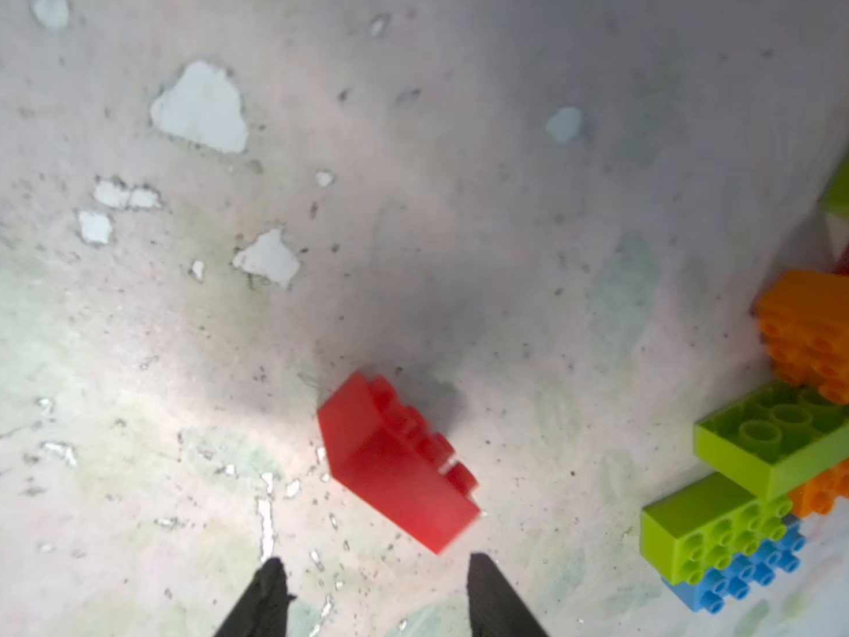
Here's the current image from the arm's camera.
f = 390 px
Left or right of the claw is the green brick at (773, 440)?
right
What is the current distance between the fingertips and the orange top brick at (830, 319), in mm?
approx. 188 mm
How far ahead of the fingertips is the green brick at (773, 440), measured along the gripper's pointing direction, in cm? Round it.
approx. 7 cm
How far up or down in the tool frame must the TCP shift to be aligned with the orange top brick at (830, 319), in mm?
up by 33 mm
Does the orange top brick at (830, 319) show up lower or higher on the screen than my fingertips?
higher
